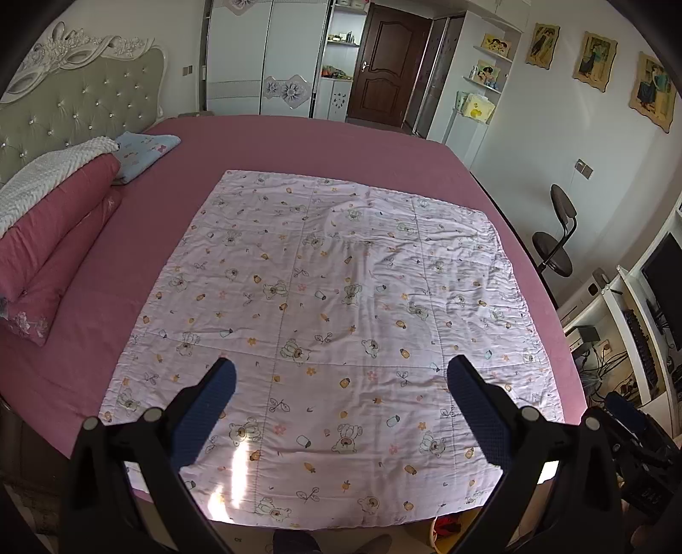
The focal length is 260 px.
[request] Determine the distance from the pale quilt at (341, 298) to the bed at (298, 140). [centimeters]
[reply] 97.1 centimeters
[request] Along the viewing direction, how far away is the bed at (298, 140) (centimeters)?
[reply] 116.0 centimeters
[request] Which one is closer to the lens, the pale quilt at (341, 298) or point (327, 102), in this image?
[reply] the pale quilt at (341, 298)
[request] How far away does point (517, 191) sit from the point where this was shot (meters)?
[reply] 1.939 meters
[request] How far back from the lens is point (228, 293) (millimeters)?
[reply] 558 millimeters
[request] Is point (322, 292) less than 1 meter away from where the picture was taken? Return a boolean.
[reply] true
